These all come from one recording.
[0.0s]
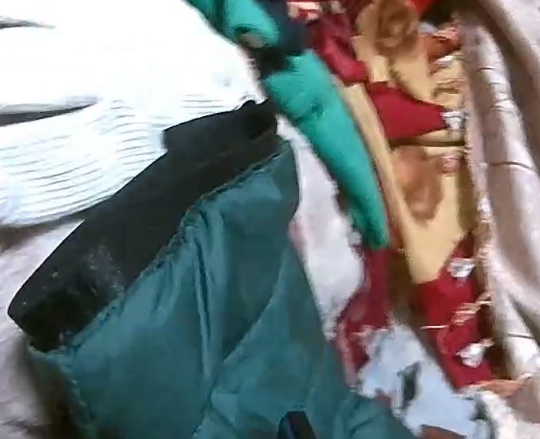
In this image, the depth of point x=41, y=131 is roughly 4.3 inches.
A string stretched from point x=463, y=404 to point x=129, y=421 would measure 12.4 inches.
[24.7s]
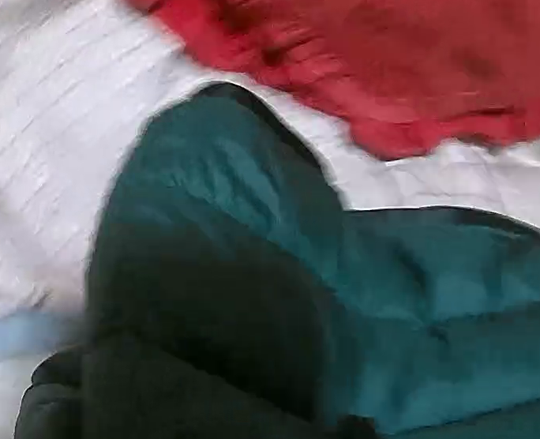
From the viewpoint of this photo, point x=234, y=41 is 10.1 inches away.
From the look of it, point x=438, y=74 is 11.0 inches from the camera.
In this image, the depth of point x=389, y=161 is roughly 11.6 inches.
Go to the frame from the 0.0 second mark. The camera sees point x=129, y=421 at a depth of 3.4 inches.
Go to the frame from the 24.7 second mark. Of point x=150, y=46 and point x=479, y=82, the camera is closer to point x=150, y=46.
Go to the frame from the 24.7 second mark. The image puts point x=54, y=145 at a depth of 8.8 inches.
